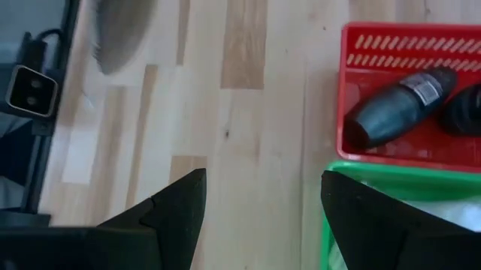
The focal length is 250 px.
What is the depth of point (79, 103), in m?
0.276
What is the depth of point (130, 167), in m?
0.255
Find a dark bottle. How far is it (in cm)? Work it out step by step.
Pixel: (385, 117)
Opposite edges: (388, 86), (413, 126)
Size in the image = sqrt((413 - 388)**2 + (126 - 86)**2) = 47 px
Physical size ~ 3.9 cm
Distance from the camera = focal length * physical size / size in the image = 250 * 3.9 / 47 = 20.7 cm
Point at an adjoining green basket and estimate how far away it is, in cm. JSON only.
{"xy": [409, 184], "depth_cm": 19.2}
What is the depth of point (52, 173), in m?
0.264
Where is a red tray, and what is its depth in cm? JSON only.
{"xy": [389, 49], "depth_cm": 21.5}
